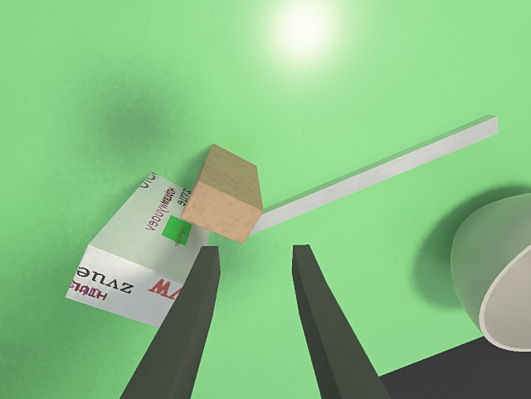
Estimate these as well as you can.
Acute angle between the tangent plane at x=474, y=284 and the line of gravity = 6°
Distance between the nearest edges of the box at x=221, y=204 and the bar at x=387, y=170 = 2.3 cm
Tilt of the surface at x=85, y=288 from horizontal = 0°
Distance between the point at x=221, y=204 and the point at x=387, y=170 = 13.7 cm
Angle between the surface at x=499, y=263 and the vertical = 2°
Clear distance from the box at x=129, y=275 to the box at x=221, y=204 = 2.0 cm
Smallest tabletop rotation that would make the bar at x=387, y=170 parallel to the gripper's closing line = 23°
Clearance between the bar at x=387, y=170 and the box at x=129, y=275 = 2.5 cm
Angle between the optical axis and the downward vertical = 26°
